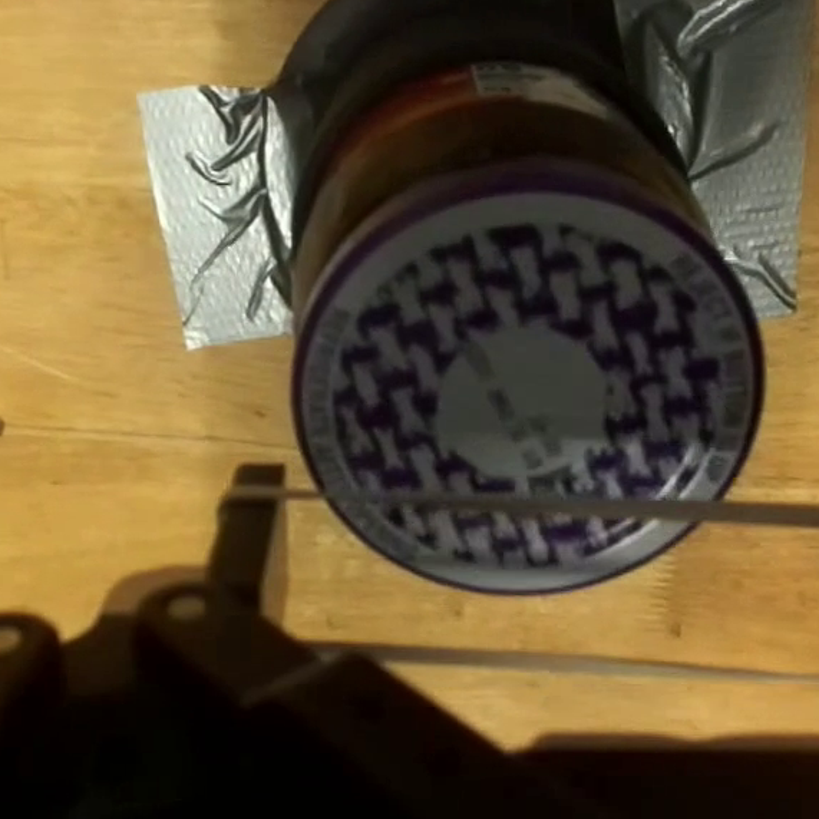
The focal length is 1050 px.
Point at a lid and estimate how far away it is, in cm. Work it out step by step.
Position in the image: (528, 339)
Edges: (297, 426), (756, 329)
Apparent size = sqrt((756 - 297)^2 + (426 - 329)^2) = 469 px
Real size: about 6.4 cm
Depth = focal length * real size / apparent size = 1050 * 6.4 / 469 = 14.3 cm
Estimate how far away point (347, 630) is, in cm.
33.0
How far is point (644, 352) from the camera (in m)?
0.141
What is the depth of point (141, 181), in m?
0.272
